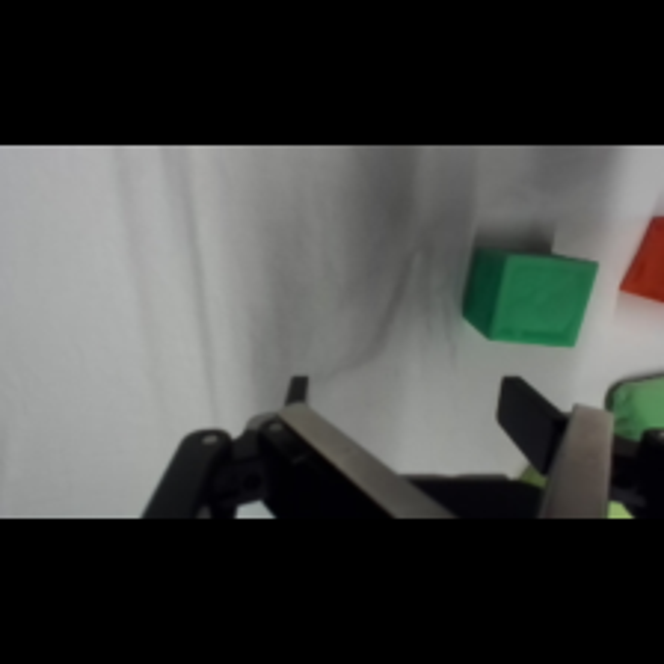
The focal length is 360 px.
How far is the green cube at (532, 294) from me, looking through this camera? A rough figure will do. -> It's about 22 centimeters away.
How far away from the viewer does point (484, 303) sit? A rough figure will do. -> Point (484, 303) sits about 24 centimeters away.
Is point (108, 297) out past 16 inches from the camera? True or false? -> false
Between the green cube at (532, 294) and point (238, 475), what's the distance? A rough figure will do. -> It's about 20 centimeters.
